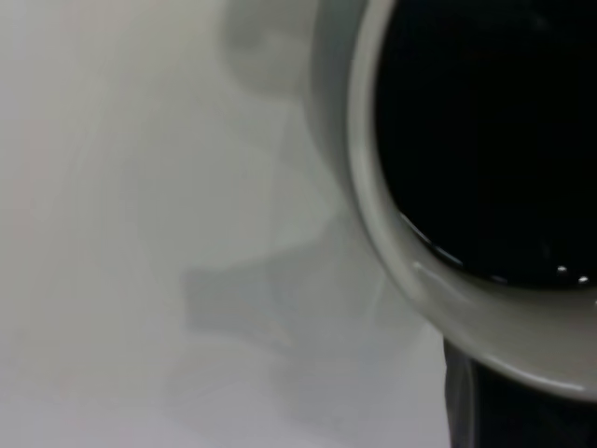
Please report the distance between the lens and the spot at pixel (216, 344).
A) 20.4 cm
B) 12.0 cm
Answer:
A)
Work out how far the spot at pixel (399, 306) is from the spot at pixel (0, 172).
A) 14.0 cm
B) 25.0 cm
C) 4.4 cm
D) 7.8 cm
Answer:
A)
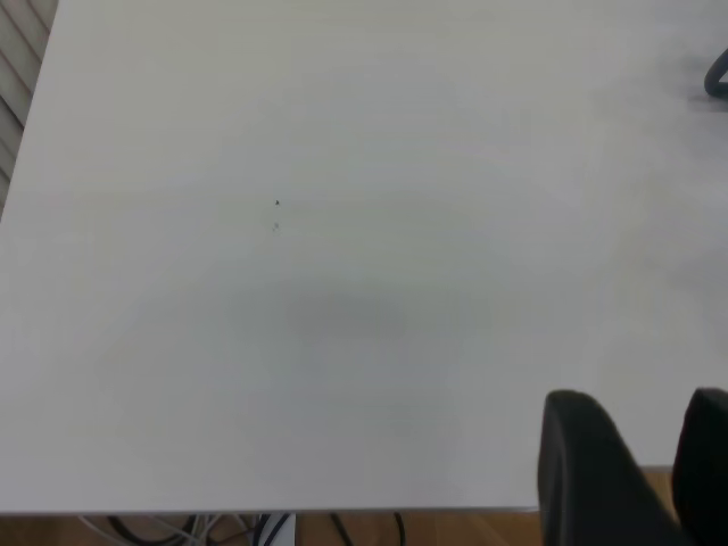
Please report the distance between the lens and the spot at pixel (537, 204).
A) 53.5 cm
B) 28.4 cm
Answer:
A)
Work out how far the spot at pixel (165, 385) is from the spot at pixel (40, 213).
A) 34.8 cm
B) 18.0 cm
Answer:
B)
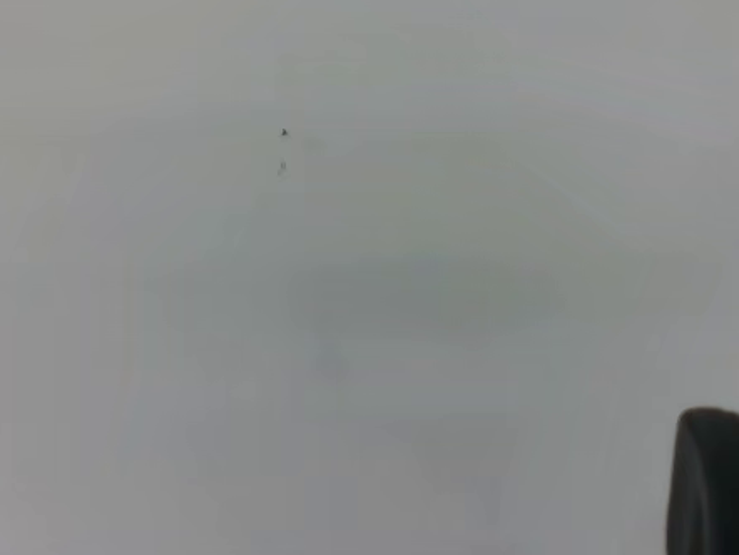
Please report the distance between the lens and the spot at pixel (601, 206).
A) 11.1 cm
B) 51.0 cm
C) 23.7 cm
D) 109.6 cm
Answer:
B)
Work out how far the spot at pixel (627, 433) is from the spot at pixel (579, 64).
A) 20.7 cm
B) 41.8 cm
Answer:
A)
